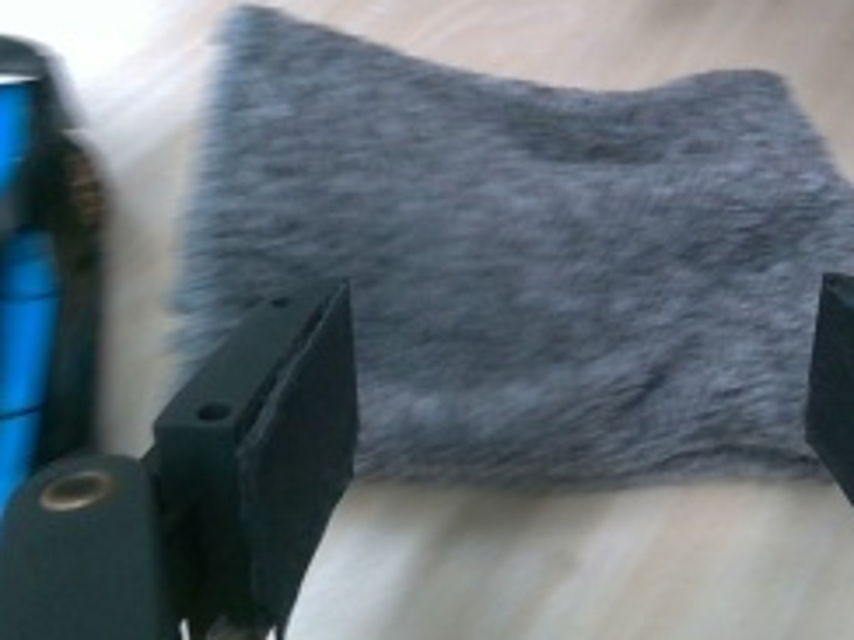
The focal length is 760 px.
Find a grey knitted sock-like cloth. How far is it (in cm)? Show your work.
Location: (579, 239)
Edges: (502, 484), (553, 88)
Size in the image = sqrt((553 - 502)^2 + (484 - 88)^2) = 399 px
Real size ≈ 9.5 cm
Distance from the camera = focal length * real size / size in the image = 760 * 9.5 / 399 = 18.1 cm
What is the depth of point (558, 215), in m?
0.17
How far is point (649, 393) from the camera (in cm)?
16.4
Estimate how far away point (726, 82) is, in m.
0.20
